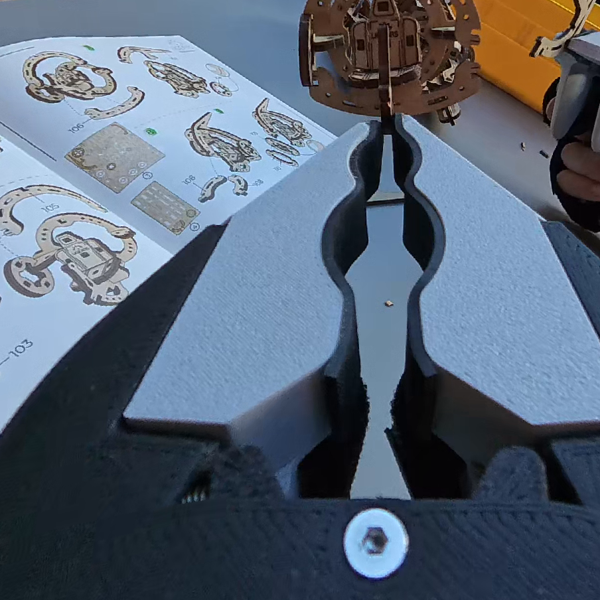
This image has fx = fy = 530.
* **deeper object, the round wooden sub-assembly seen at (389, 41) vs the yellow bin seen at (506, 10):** yellow bin
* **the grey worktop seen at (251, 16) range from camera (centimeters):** 39.4
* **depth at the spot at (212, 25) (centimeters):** 36.3
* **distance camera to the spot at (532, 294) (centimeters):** 7.8
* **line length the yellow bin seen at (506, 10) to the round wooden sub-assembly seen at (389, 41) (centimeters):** 41.8
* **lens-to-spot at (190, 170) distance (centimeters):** 23.3
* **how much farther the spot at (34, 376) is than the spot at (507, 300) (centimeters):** 8.9
